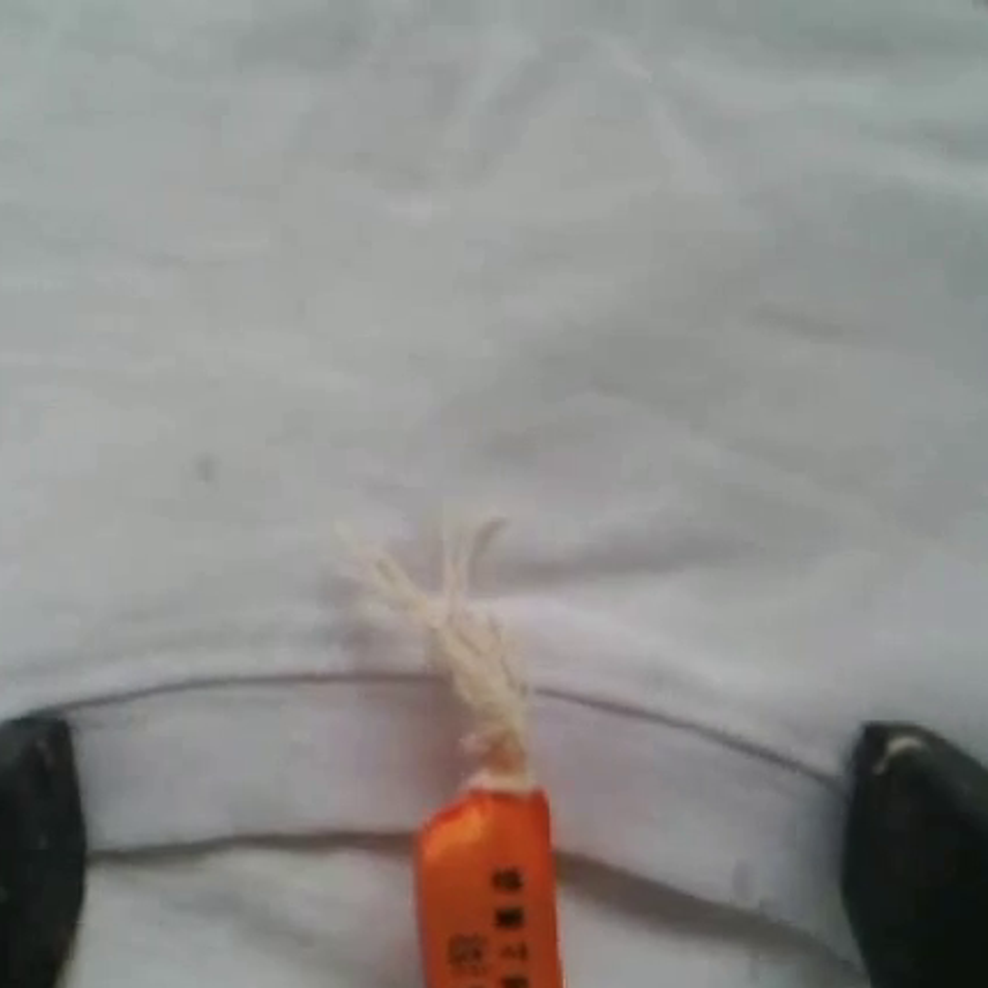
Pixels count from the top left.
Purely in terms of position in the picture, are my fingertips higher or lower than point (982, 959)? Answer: Higher.
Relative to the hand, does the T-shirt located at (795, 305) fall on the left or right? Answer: Right.
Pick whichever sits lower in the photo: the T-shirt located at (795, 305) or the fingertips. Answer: The fingertips.
